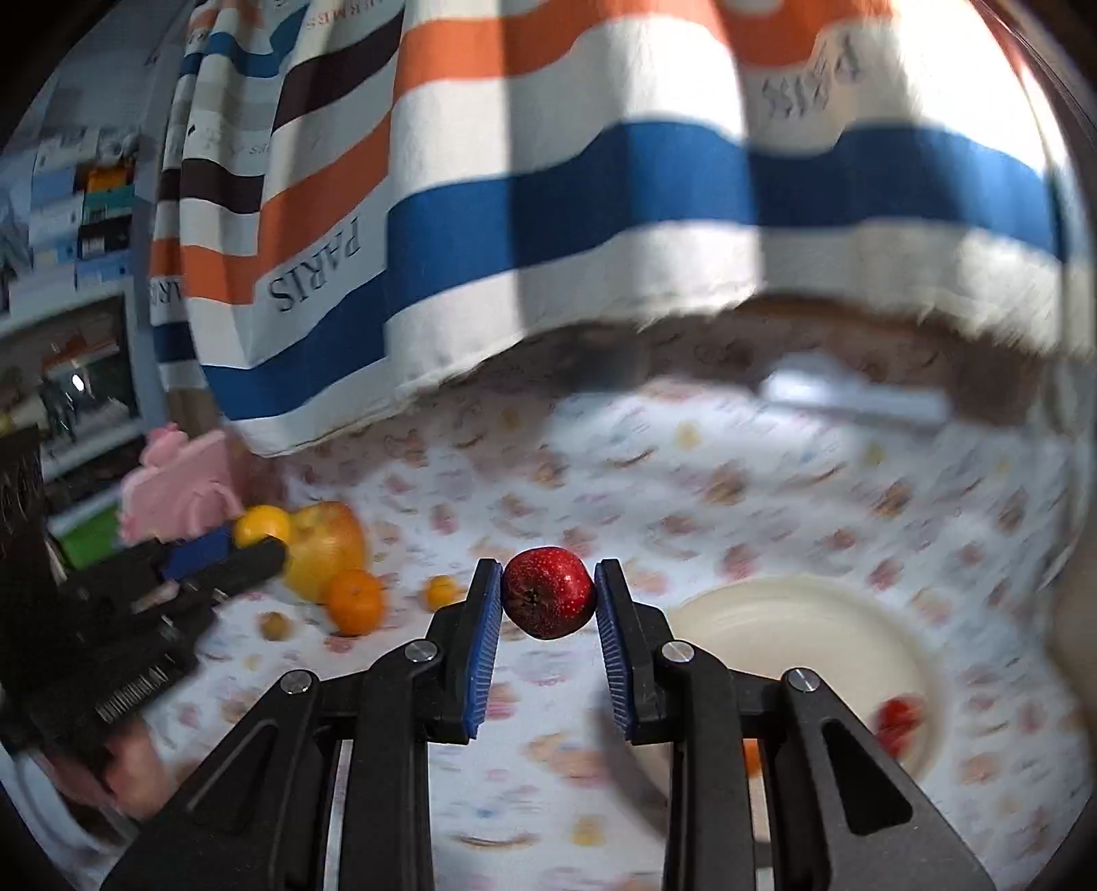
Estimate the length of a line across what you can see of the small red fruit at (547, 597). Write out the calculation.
Actual size ≈ 2.7 cm
Edges: (532, 549), (561, 637)
Size in pixels = sqrt((561 - 532)^2 + (637 - 549)^2) = 93 px
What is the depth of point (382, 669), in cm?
7.0
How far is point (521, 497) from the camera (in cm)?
34.3
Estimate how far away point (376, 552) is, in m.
0.392
